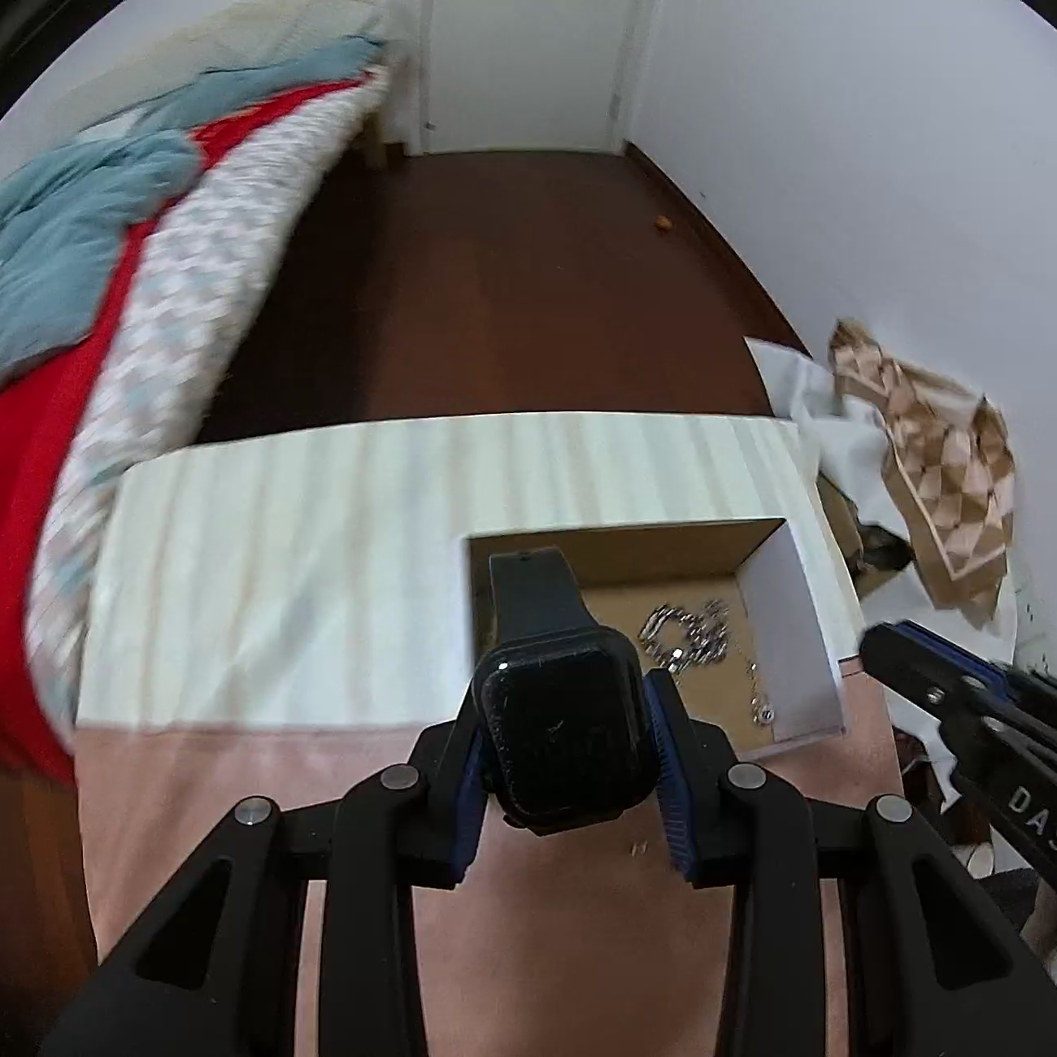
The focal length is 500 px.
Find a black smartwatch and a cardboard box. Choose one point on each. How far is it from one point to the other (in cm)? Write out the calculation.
Black smartwatch: at (558, 684), depth ~ 8.9 cm
Cardboard box: at (631, 570), depth ~ 28.1 cm
Offset in the image plane ~ 3.9 cm
Depth offset = 28.1 - 8.9 = 19.2 cm
Distance = sqrt(offset in the image plane**2 + depth offset**2) = sqrt(3.9**2 + 19.2**2) = 19.6 cm
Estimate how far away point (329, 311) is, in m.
0.995
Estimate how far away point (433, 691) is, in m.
0.257
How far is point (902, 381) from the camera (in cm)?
68.5
